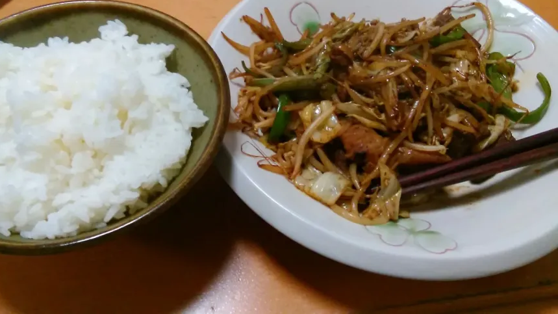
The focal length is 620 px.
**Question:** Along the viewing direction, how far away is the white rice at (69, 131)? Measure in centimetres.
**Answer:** Seen from the camera, the white rice at (69, 131) lies at a depth of 29.3 cm.

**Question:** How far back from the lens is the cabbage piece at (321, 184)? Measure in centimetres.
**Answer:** From the viewpoint of this photo, the cabbage piece at (321, 184) is 32.3 cm away.

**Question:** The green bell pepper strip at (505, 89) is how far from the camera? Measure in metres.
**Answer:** Measured from the camera, the green bell pepper strip at (505, 89) is 0.360 m away.

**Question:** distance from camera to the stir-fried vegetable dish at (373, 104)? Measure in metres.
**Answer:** Measured from the camera, the stir-fried vegetable dish at (373, 104) is 0.339 m away.

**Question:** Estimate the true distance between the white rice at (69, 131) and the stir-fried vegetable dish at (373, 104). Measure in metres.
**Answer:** The distance of the white rice at (69, 131) from the stir-fried vegetable dish at (373, 104) is about 0.162 m.

